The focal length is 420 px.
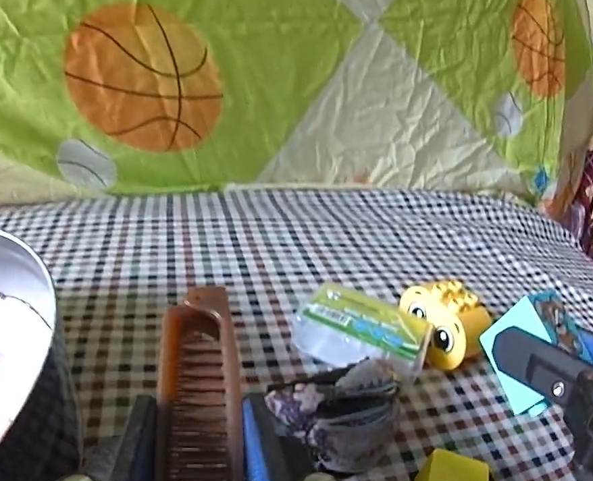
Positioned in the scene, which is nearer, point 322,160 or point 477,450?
point 477,450

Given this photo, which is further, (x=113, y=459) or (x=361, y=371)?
(x=361, y=371)

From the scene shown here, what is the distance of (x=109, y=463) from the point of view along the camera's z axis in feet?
0.243

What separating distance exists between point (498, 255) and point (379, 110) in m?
0.211

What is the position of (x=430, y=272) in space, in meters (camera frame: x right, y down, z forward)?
(0.122, 0.025, 0.359)

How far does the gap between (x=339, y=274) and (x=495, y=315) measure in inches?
5.44

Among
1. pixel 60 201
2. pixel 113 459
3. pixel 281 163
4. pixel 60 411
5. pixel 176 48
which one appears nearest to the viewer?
pixel 113 459

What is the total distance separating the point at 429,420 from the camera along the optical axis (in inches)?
7.97

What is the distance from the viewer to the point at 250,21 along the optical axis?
371 mm

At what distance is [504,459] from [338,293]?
14.2 cm

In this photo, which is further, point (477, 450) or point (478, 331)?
point (478, 331)

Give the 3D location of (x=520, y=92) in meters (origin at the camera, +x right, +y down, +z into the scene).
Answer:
(0.340, -0.225, 0.519)

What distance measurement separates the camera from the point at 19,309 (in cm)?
20.1

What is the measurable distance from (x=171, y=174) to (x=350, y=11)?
27.1 cm

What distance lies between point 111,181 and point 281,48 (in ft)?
0.759

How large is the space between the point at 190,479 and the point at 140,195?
0.385 meters

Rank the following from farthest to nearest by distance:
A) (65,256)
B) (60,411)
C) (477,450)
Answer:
(65,256) → (477,450) → (60,411)

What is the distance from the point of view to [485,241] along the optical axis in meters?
0.448

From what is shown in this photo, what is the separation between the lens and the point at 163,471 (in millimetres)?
92

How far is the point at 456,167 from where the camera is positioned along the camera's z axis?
540 mm

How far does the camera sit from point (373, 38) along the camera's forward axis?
0.426 metres

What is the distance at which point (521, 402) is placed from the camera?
142 mm

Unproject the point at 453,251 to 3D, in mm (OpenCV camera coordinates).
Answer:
(166, 6, 413)
